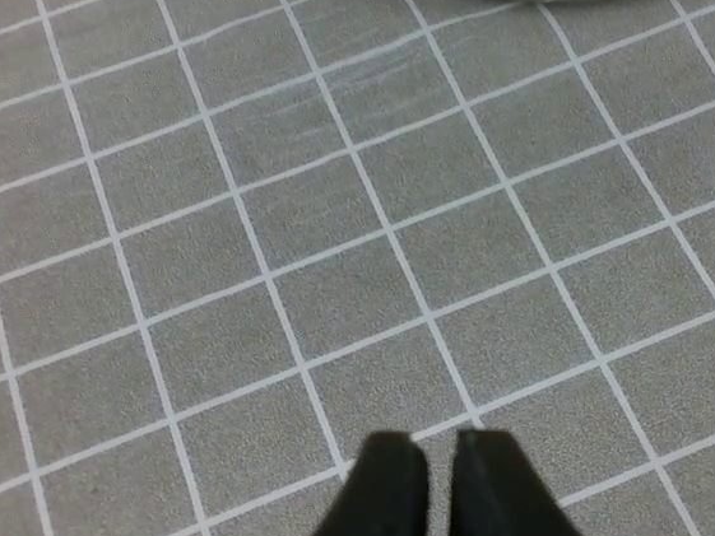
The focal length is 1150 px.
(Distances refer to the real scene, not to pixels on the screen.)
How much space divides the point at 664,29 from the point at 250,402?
0.716ft

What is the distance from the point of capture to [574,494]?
0.364m

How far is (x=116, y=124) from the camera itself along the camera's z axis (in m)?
0.455

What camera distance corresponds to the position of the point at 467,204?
1.377ft

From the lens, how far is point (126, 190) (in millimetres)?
439

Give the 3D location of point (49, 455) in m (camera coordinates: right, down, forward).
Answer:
(-0.102, 0.062, 0.389)

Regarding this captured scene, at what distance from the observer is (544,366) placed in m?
0.386

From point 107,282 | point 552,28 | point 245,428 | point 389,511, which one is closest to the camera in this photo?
point 389,511

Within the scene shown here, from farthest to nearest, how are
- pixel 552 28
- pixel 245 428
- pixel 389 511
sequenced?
pixel 552 28, pixel 245 428, pixel 389 511

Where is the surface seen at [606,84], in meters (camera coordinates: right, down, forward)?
(0.096, -0.071, 0.439)

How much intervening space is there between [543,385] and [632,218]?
0.073 m

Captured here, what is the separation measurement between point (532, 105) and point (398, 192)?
6.4 cm

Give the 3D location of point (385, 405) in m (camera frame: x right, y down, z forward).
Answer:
(0.009, 0.046, 0.385)

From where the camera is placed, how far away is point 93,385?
40.0cm

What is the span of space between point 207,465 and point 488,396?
0.313 feet

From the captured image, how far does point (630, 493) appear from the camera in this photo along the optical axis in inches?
14.25

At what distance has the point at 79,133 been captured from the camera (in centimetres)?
45.5

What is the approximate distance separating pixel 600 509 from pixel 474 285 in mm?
89

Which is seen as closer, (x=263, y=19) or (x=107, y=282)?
(x=107, y=282)

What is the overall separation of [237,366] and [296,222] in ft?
0.196

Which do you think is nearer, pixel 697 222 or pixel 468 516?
pixel 468 516

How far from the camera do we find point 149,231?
0.429 m

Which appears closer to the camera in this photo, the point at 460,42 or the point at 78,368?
the point at 78,368
